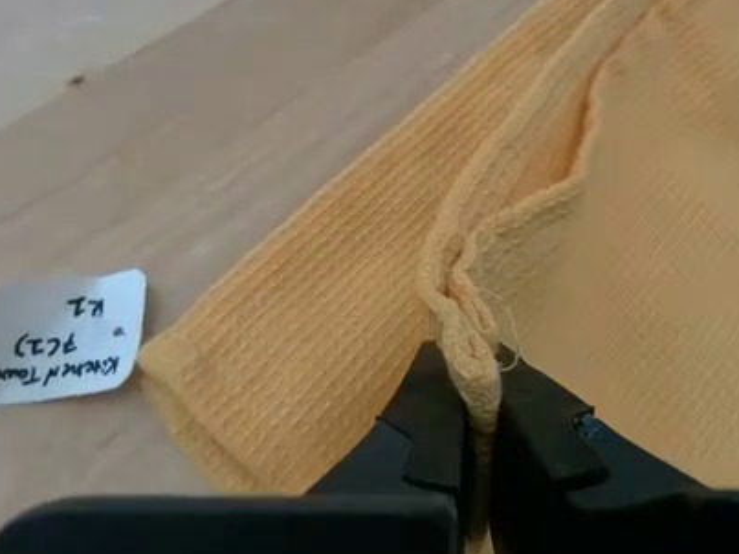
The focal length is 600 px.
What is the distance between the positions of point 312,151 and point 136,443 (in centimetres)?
10.1

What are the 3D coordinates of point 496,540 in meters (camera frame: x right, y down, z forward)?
(0.018, 0.038, 0.084)

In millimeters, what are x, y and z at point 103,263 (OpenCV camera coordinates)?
(-77, -4, 176)

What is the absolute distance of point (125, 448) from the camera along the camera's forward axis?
16.0 centimetres

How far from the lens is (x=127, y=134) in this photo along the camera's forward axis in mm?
190

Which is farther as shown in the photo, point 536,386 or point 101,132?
point 101,132

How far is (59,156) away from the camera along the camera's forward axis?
0.186 metres

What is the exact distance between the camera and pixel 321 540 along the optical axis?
36 mm

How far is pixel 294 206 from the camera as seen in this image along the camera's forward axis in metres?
0.187

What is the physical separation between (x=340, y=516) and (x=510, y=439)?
42mm

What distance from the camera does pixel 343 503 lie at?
0.036 meters

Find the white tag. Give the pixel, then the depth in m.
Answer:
(54,340), 0.167 m

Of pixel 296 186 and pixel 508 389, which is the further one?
pixel 296 186

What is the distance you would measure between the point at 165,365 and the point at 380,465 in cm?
10.4

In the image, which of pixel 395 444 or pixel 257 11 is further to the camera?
pixel 257 11

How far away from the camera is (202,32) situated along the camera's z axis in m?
0.206

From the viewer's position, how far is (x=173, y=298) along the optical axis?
0.174 metres

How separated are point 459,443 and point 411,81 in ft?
0.542
